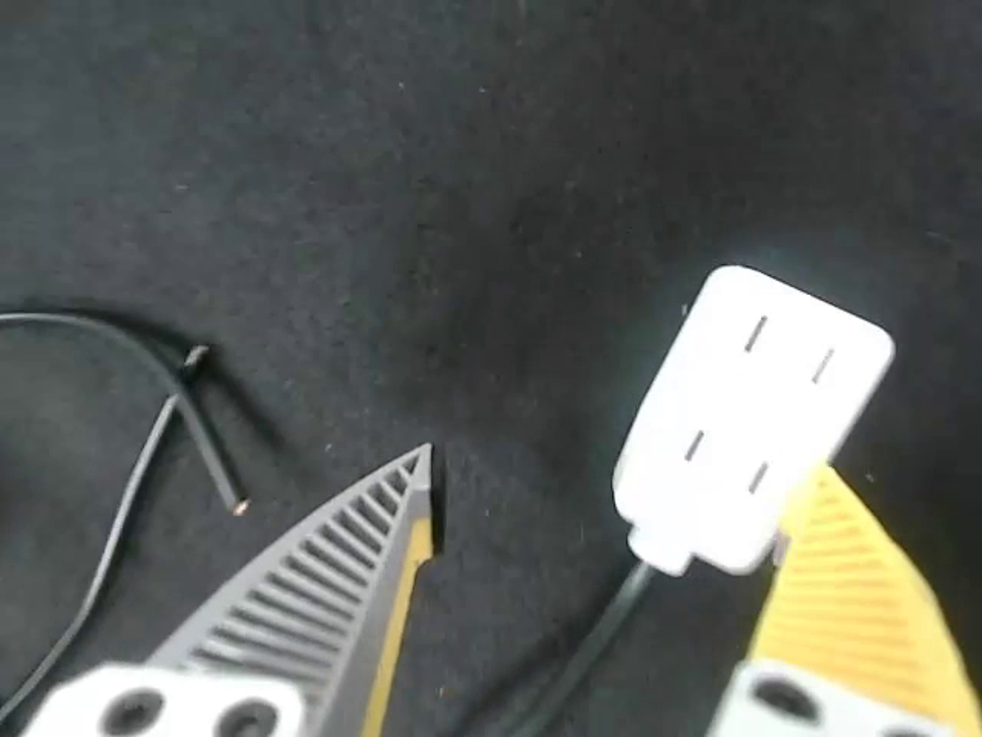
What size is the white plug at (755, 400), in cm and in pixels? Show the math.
Real span ≈ 5.7 cm
Edge pixels: (667, 571), (810, 296)
Apparent span = sqrt((810 - 667)^2 + (571 - 296)^2) = 310 px
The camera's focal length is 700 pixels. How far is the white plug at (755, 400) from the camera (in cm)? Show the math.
Distance = focal length * real span / apparent span = 700 * 5.7 / 310 = 12.9 cm
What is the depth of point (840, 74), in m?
0.134
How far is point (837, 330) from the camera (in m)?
0.117
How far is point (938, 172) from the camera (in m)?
0.132
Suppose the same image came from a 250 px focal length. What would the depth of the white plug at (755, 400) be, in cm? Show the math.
Distance = focal length * real span / apparent span = 250 * 5.7 / 310 = 4.6 cm
